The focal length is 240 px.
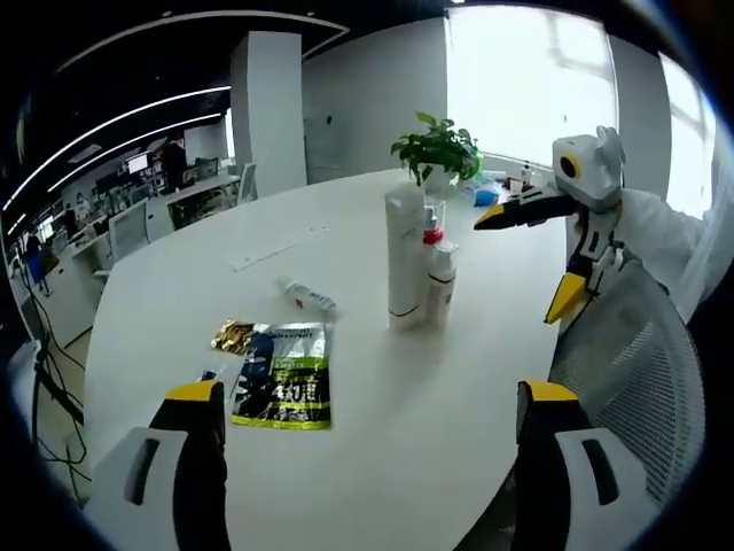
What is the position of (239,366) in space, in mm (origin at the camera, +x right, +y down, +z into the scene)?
(-174, 119, 269)

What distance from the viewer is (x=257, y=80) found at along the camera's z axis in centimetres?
187.4

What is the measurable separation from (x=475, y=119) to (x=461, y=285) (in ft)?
7.68

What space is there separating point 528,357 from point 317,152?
12.569 feet

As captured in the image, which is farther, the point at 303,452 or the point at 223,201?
the point at 223,201

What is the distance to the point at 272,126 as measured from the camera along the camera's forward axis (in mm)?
2320

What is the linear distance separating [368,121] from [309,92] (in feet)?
4.43

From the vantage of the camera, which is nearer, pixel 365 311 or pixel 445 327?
pixel 445 327

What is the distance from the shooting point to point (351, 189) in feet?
3.37

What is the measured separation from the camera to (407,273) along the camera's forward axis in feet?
0.90

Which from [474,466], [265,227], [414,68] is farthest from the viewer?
[414,68]

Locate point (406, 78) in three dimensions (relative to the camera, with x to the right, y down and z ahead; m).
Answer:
(0.391, -2.221, 2.055)

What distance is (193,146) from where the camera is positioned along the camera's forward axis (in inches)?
137.24

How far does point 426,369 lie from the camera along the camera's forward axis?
10.72 inches

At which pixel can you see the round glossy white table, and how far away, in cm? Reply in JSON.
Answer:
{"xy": [344, 276], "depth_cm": 44.6}

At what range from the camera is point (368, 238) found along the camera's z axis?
58.5cm

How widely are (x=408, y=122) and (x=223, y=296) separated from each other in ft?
8.88

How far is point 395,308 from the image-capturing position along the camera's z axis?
30.3 cm

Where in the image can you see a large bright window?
(539,86)
